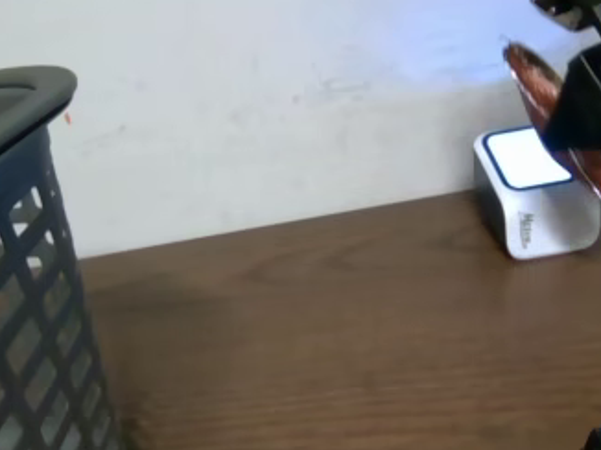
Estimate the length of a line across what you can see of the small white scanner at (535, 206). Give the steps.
Physical size ~ 13.9 cm
Edge pixels: (475, 142), (575, 250)
Size in the image = sqrt((575 - 475)**2 + (250 - 142)**2) = 147 px
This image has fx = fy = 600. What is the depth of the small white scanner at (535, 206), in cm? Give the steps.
Distance from the camera = focal length * physical size / size in the image = 600 * 13.9 / 147 = 56.7 cm
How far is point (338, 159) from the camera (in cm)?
66.9
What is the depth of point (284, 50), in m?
0.609
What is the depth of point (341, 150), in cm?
66.4
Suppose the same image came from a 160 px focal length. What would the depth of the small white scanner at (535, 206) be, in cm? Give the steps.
Distance from the camera = focal length * physical size / size in the image = 160 * 13.9 / 147 = 15.1 cm
